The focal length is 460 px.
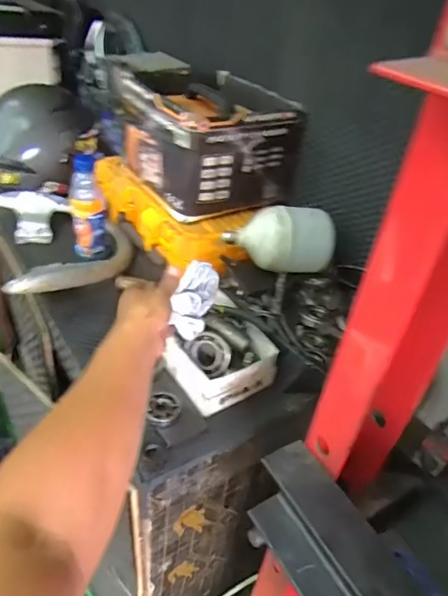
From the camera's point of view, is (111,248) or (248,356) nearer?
(248,356)

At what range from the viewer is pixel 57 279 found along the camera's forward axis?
2.799 ft

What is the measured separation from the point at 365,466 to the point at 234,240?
437mm

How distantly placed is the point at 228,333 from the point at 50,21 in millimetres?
1378

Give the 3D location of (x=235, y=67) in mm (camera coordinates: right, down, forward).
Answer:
(29, -601, 1186)

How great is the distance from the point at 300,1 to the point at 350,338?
698mm

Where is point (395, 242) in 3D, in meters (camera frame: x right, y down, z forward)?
(0.135, -0.044, 0.361)

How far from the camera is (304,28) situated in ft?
2.74

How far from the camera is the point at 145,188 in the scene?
98.8 centimetres

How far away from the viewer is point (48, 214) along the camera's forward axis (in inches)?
41.83

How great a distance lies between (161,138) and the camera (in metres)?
0.87

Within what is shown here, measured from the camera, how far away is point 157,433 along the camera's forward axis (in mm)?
659

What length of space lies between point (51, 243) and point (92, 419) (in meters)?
0.75

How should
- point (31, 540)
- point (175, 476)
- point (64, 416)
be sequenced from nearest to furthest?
point (31, 540)
point (64, 416)
point (175, 476)

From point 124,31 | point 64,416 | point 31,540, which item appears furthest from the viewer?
point 124,31

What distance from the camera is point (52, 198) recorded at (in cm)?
106.7

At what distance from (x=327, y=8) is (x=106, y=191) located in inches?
22.79

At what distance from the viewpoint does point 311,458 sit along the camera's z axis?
1.629ft

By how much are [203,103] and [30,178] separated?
42.8 cm

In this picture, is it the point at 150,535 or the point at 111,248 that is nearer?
the point at 150,535

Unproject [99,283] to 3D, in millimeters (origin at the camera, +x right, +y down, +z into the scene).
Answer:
(-241, -27, 884)

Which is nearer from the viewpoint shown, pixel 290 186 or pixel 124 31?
pixel 290 186

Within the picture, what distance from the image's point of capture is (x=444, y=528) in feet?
1.76
